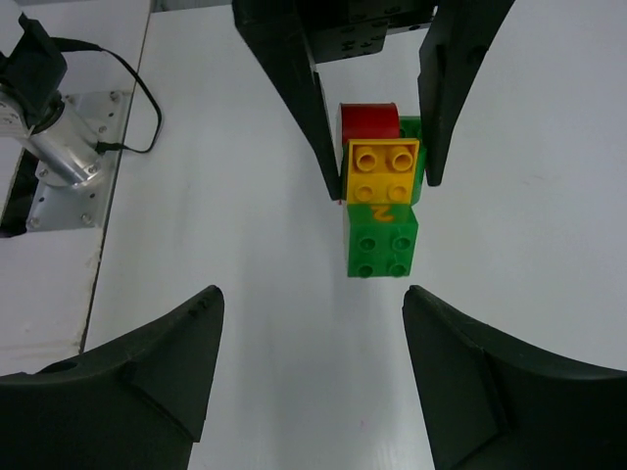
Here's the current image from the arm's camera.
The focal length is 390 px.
Say how far pixel column 200, row 389 is from pixel column 589, row 222. Give it in metres. Leave out the unit.
0.423
ok so pixel column 200, row 389 and pixel column 325, row 117, which one is further away from the camera in this shot
pixel column 325, row 117
Of pixel column 323, row 419 and pixel column 289, row 265, is the latter farther from the camera? (Y/N)
Y
distance from camera to pixel column 589, row 222? Give it in metres. Leave out the unit.
0.393
At what distance from the camera does pixel column 74, row 210 appear? Give it in metres. Leave out the unit.
0.431
